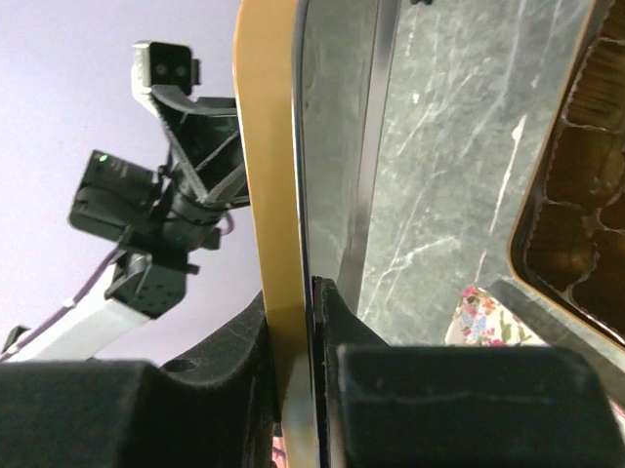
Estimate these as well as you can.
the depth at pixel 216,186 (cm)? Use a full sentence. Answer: Along the camera's viewing axis, pixel 216,186 is 29.1 centimetres out.
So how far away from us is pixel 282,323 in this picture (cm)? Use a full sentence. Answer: Pixel 282,323 is at a depth of 10.3 centimetres.
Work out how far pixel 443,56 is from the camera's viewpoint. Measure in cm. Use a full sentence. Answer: In this image, the depth of pixel 443,56 is roughly 43.4 centimetres.
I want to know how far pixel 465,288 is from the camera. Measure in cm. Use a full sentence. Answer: Pixel 465,288 is at a depth of 37.8 centimetres.
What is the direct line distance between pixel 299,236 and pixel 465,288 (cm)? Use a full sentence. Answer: Taking depth into account, pixel 299,236 and pixel 465,288 are 32.2 centimetres apart.
